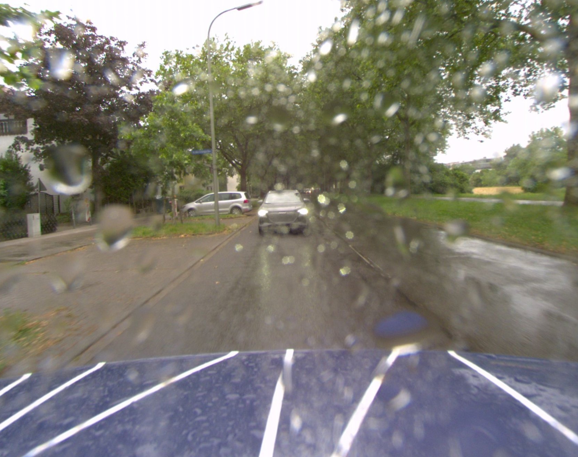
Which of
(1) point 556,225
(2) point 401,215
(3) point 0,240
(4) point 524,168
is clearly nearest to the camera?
(1) point 556,225

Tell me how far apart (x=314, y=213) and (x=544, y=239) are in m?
14.8

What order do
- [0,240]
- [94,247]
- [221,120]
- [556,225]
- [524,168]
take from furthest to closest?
[524,168] → [221,120] → [0,240] → [94,247] → [556,225]

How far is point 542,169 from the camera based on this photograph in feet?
140

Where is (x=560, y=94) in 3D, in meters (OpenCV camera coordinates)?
(12.49, -6.13, 13.76)

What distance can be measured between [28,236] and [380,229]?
15650 millimetres

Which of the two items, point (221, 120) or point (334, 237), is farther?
point (221, 120)

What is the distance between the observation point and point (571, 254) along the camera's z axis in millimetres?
6631

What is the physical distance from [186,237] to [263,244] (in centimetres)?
326

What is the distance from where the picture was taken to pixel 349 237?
1105cm

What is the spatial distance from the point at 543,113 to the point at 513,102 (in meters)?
1.84

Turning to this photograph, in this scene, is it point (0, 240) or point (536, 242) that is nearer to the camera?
point (536, 242)

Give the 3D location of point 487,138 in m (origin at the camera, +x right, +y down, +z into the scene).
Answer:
(15.90, -7.24, 24.37)

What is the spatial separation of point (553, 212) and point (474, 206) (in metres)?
5.31

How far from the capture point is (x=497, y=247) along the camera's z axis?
8.42m

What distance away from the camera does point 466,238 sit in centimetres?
985

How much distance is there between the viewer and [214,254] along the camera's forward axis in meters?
9.03

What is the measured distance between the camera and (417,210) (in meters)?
17.3

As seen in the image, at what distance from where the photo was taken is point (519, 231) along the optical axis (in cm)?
925

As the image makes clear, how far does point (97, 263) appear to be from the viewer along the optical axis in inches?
331

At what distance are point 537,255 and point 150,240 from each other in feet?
38.4

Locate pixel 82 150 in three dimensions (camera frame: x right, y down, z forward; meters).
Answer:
(-11.31, -4.32, 16.95)

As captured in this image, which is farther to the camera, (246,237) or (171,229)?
(171,229)
